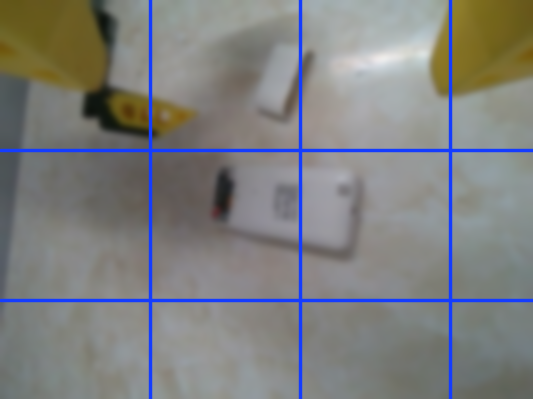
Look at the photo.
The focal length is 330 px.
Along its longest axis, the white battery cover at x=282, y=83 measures 2.2 inches.
